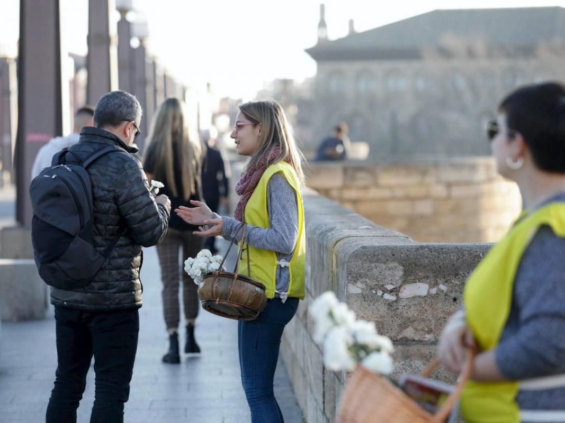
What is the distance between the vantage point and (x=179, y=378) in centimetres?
733

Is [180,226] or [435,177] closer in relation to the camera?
[180,226]

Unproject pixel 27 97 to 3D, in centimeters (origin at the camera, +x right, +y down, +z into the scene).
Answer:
(-331, -148, 1279)

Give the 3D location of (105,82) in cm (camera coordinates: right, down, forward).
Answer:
(-307, -223, 1701)

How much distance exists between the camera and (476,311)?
8.06 feet

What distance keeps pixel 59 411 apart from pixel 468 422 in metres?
2.48

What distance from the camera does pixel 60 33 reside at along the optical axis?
42.0ft

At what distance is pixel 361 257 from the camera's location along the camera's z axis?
14.2 feet

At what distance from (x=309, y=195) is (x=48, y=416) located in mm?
5645

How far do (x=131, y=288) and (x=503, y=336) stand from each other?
7.83 ft

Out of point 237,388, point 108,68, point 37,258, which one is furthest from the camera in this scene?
point 108,68

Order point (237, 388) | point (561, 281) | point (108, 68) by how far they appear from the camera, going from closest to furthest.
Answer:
point (561, 281)
point (237, 388)
point (108, 68)

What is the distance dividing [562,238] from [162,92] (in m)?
43.6

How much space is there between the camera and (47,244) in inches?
168

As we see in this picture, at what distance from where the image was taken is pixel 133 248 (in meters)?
4.53

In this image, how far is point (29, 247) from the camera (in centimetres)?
1242

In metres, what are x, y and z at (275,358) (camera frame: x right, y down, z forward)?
(-0.03, 0.65, 4.35)

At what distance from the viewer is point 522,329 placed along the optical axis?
235 centimetres

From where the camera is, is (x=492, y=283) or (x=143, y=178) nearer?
(x=492, y=283)

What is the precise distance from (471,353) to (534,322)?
0.20 m

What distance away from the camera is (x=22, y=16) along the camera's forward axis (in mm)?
12693

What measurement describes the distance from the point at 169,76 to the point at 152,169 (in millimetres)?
41502

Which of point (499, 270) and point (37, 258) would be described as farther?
point (37, 258)
